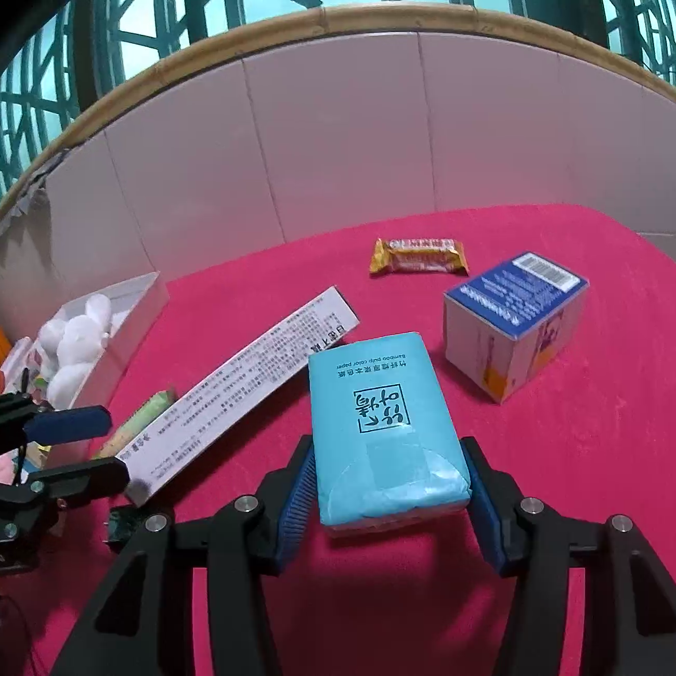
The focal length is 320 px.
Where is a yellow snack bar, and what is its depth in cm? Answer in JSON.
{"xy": [418, 254], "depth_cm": 26.5}
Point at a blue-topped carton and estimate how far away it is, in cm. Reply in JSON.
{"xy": [516, 322], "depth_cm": 14.3}
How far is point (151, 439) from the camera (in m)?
0.127
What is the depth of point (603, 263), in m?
0.263
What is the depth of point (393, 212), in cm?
37.2
